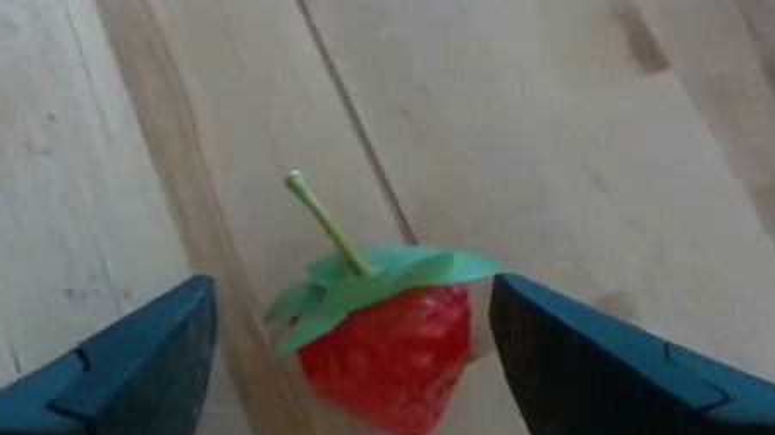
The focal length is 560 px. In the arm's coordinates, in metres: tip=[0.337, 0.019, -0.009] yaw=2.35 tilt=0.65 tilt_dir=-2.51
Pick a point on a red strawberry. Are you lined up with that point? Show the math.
Red strawberry: pixel (389, 355)
Where the gripper would land if it went straight down: (363, 307)
Offset right in the image ≈ 0.002 m
Offset up in the image ≈ -0.009 m
Image right, in the arm's axes = (cos(yaw), sin(yaw)) = (cos(2.35), sin(2.35)) = (-0.703, 0.711)
Image up, in the arm's axes = (-sin(yaw), cos(yaw)) = (-0.711, -0.703)
Move = offset right * image right + offset up * image up = 0.002 * (-0.703, 0.711) + (-0.009) * (-0.711, -0.703) = (0.005, 0.008) m
New position = tip + move = (0.337, 0.019) + (0.005, 0.008) = (0.342, 0.027) m
Length of the move = sqrt(0.005^2 + 0.008^2) = 0.009 m
Lined up (within 0.02 m)? 0.009 < 0.02, so yes
